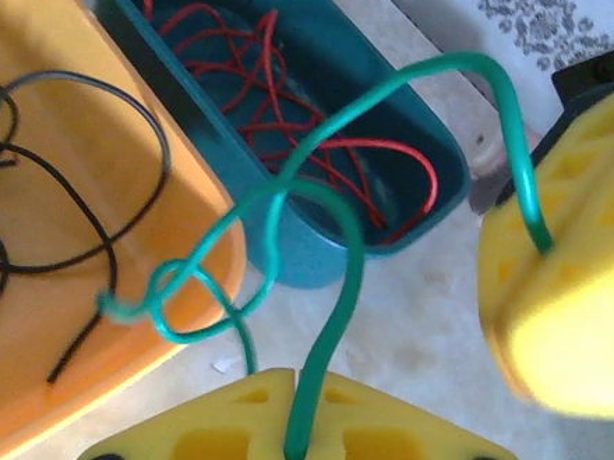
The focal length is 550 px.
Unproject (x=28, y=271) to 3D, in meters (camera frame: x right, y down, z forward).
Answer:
(-0.119, 0.018, 0.231)

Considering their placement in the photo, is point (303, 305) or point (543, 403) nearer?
point (543, 403)

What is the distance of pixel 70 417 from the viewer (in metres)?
0.16

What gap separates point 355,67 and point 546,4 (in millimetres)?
324

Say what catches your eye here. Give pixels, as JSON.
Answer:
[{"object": "knot", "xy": [172, 285]}]

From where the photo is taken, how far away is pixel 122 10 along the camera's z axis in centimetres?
26.6

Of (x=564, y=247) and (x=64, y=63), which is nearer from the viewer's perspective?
(x=564, y=247)

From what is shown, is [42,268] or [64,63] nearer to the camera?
[42,268]

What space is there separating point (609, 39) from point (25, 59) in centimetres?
54.5

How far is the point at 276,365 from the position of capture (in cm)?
27.8

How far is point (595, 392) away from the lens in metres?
0.08

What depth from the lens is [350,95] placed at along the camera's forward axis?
1.273ft

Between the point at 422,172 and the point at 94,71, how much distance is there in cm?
21.5

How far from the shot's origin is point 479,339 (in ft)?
1.20

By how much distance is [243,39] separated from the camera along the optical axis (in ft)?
1.32

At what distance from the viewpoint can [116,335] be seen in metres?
0.24

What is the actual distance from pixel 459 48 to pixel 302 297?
464mm

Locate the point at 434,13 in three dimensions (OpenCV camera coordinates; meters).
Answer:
(0.154, -0.262, 0.651)
